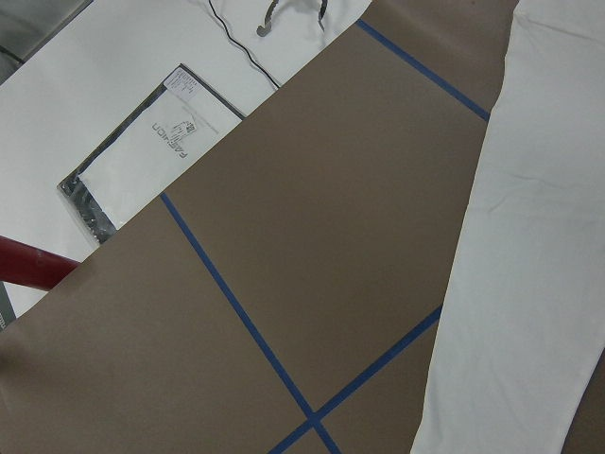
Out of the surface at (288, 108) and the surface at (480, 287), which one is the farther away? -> Probably the surface at (288, 108).
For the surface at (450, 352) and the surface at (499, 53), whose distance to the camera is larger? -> It's the surface at (499, 53).
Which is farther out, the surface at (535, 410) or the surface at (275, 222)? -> The surface at (275, 222) is deeper.
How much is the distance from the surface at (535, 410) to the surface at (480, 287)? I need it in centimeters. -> About 13.3cm.
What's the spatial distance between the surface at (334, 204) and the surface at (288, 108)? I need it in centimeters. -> Approximately 17.8cm.
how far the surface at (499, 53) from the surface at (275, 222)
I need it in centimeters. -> Around 37.3cm, point to point.
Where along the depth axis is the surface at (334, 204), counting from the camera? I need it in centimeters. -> It's 58.5cm away.
